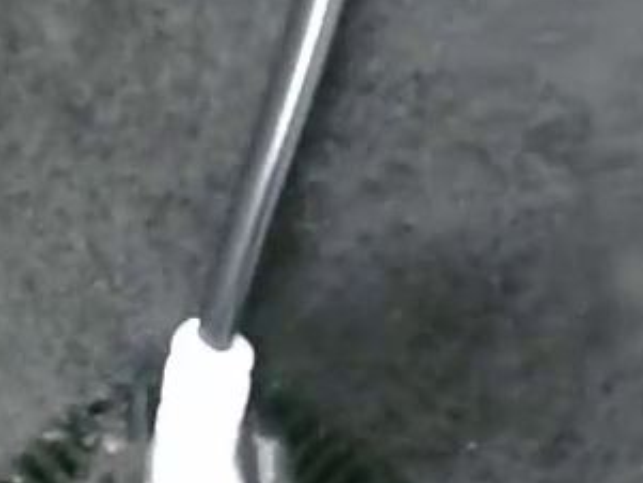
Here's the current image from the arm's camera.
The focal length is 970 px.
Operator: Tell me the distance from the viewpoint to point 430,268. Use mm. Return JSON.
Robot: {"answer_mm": 108}
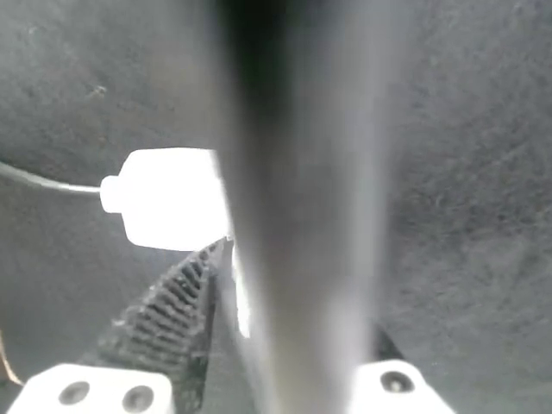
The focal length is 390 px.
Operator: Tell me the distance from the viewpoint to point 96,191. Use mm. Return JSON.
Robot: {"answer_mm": 131}
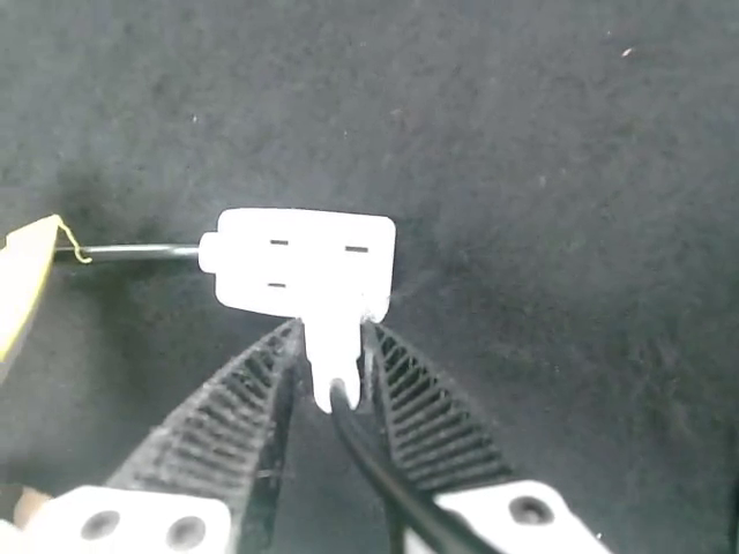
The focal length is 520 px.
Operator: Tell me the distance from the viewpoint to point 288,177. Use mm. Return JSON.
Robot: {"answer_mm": 157}
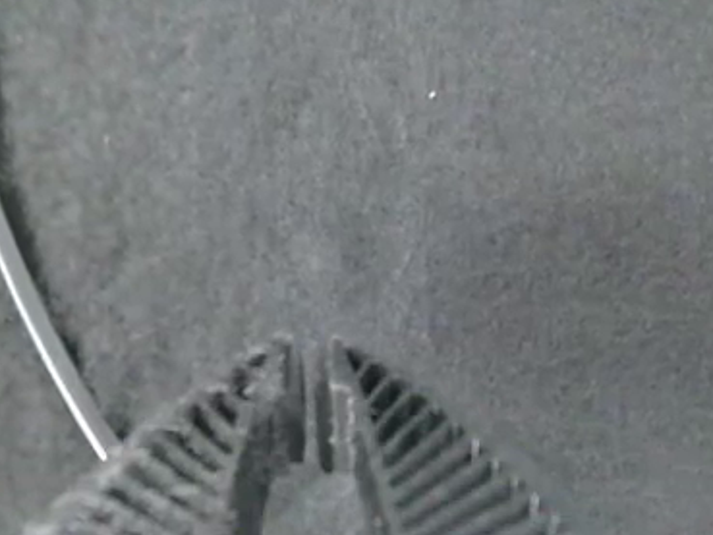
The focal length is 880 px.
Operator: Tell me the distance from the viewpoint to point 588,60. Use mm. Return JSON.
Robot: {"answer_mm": 154}
